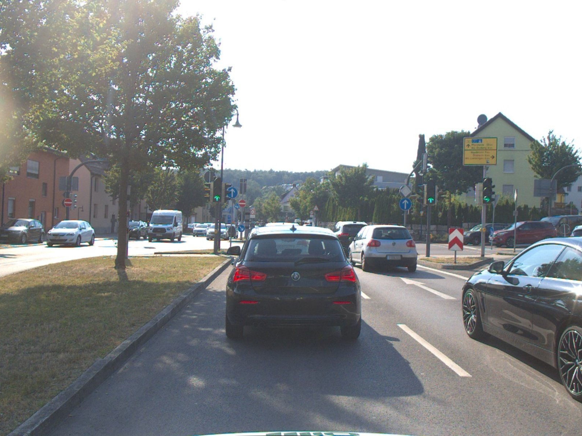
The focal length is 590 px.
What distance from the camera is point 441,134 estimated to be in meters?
54.0

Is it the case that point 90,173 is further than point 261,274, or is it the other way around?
point 90,173

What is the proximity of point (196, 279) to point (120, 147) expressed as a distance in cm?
415

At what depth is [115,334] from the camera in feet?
23.0

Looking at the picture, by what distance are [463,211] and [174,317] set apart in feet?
166

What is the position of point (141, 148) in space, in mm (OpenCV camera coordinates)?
(-4103, -1824, 16041)

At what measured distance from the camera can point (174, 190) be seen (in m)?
75.5

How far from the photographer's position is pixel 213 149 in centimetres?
1612

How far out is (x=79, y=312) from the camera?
8.71m

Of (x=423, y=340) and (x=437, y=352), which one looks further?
(x=423, y=340)

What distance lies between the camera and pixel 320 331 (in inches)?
296

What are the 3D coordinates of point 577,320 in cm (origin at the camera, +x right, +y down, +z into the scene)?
(264, 90, 546)

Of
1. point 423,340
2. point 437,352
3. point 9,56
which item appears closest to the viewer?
point 9,56

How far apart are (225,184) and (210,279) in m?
13.4

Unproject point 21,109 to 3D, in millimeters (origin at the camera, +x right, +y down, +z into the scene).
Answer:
(-2729, -1047, 5901)

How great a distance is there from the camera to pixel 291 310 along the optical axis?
6839 millimetres

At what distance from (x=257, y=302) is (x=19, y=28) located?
3.73 m

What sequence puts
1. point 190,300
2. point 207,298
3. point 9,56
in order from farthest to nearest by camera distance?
1. point 207,298
2. point 190,300
3. point 9,56

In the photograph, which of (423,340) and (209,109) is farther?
(209,109)

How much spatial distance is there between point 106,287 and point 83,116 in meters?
4.26

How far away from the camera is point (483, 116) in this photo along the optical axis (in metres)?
74.6

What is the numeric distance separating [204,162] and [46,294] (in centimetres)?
602

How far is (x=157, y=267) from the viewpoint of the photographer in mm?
17870
